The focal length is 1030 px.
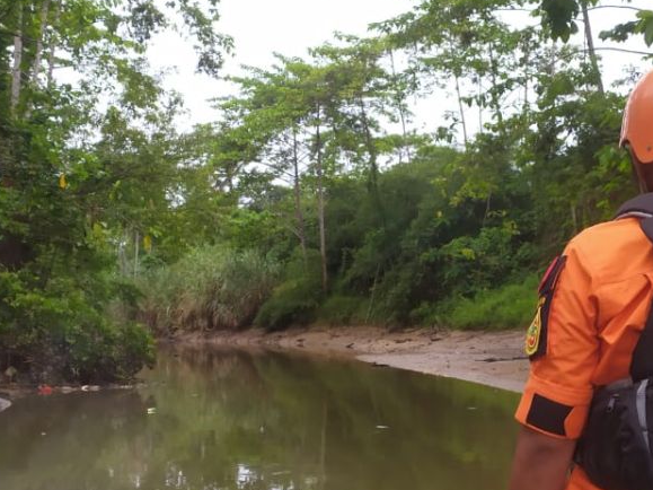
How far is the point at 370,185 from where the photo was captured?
2676cm

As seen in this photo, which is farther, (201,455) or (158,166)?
(158,166)

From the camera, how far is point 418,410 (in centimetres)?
1157

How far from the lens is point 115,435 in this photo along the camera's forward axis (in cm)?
1009

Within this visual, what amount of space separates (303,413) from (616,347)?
1045cm

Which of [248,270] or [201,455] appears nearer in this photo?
[201,455]

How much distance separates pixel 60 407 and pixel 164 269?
18.3 meters

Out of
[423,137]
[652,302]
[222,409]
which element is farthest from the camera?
[423,137]

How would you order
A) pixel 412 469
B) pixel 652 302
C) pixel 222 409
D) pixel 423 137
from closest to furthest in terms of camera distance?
pixel 652 302 < pixel 412 469 < pixel 222 409 < pixel 423 137

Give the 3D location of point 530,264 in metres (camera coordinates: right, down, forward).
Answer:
(4.34, 0.42, 21.60)

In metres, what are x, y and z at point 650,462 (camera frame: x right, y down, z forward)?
(0.46, 0.31, 1.45)

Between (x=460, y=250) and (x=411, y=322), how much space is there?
2601 millimetres

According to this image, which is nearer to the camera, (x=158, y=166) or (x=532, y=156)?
(x=158, y=166)

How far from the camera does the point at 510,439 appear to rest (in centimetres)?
896

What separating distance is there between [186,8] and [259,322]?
1402cm

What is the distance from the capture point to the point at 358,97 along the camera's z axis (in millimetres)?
25968

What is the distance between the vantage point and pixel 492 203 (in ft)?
77.9

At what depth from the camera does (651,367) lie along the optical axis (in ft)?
4.86

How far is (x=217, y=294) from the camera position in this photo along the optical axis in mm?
29494

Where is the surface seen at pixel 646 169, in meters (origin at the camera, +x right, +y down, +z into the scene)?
(0.55, -0.13, 1.74)

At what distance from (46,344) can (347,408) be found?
14.3 feet

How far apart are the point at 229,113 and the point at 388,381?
15.3 metres

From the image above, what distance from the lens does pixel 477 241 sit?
74.8 feet
